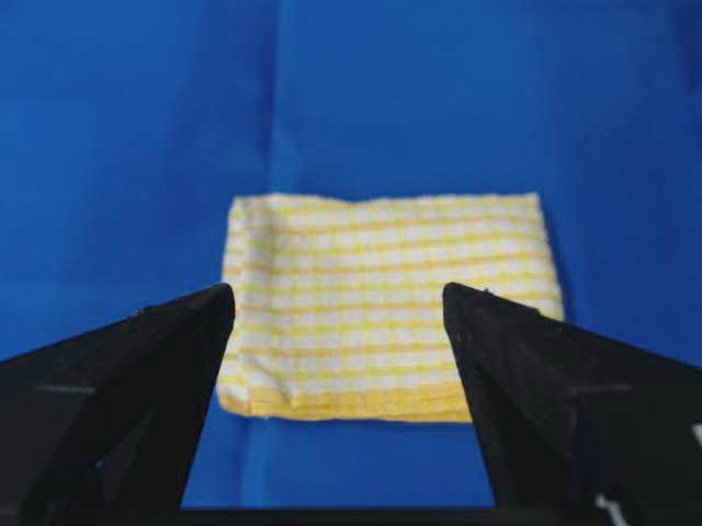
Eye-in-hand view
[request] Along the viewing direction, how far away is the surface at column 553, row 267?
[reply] Around 405 mm.
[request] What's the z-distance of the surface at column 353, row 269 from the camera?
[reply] Estimated at 409 mm.
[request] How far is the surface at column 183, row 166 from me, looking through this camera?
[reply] That's 460 mm.
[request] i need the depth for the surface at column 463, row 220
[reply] Estimated at 416 mm.
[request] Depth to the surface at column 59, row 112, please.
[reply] The depth is 491 mm.
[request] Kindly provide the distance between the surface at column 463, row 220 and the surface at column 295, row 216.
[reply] Looks like 99 mm.
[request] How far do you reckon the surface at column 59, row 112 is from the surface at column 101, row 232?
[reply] Close to 112 mm.
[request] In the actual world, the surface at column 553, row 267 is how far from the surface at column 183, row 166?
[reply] I get 239 mm.
